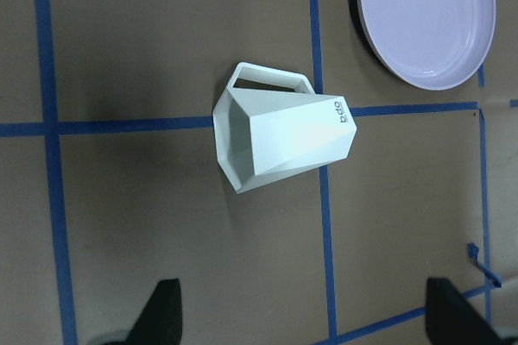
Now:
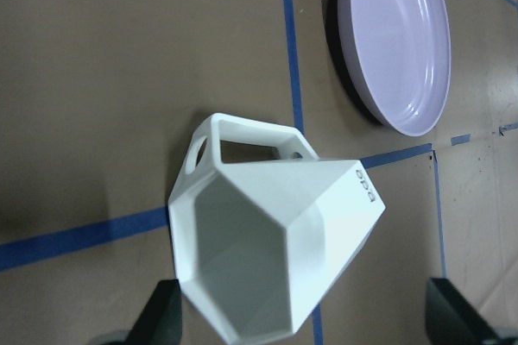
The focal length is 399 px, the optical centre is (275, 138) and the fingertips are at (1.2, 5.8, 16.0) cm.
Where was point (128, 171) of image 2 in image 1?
[189, 93]
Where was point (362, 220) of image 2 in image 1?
[327, 131]
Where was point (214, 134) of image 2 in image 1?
[235, 74]
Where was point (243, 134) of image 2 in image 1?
[264, 77]
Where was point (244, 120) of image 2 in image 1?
[263, 67]
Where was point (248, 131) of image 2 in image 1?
[267, 75]
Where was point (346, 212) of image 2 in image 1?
[310, 123]
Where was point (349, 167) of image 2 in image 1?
[328, 99]
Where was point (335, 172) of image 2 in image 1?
[313, 100]
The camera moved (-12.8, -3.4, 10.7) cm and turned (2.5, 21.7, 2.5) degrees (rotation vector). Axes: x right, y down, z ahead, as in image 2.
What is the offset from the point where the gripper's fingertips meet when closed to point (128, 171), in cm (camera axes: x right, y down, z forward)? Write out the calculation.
Match in image 1: (189, 93)
Lens distortion: small
Without the rotation = (189, 93) rotated by (-2.5, -21.7, -2.5) degrees = (6, 113)
Shift in x = 6 - 128 = -122 px
Pixels from centre = 6 - 275 = -269 px
Depth = (focal length * move right - pixels from centre * move ahead) / shift = (399 * (-12.8) - (-269) * 10.7) / (-122) = (-5107.2 - (-2878.3)) / (-122) = -2228.9 / (-122) = 18.3 cm
Right of the camera = (x - centre x) * depth / focal length = (128 - 275) * 18.3 / 399 = -6.7 cm
Down from the camera = (y - centre y) * depth / focal length = (171 - 138) * 18.3 / 399 = 1.5 cm
From the fingertips = (right, down, depth) - fingertips = (-6.7, 1.5, 18.3) - (1.2, 5.8, 16.0) = (-7.9, -4.3, 2.3) cm
Is that point where the fingertips would close? no
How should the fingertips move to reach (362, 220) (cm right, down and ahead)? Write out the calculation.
Match in image 1: (327, 131)
Lens distortion: small
Without the rotation = (327, 131) rotated by (-2.5, -21.7, -2.5) degrees = (174, 150)
Shift in x = 174 - 362 = -188 px
Pixels from centre = 174 - 275 = -101 px
Depth = (focal length * move right - pixels from centre * move ahead) / shift = (399 * (-12.8) - (-101) * 10.7) / (-188) = (-5107.2 - (-1080.7)) / (-188) = -4026.5 / (-188) = 21.4 cm
Right of the camera = (x - centre x) * depth / focal length = (362 - 275) * 21.4 / 399 = 4.7 cm
Down from the camera = (y - centre y) * depth / focal length = (220 - 138) * 21.4 / 399 = 4.4 cm
From the fingertips = (right, down, depth) - fingertips = (4.7, 4.4, 21.4) - (1.2, 5.8, 16.0) = (3.5, -1.4, 5.4) cm
Is that point where the fingertips would close? no
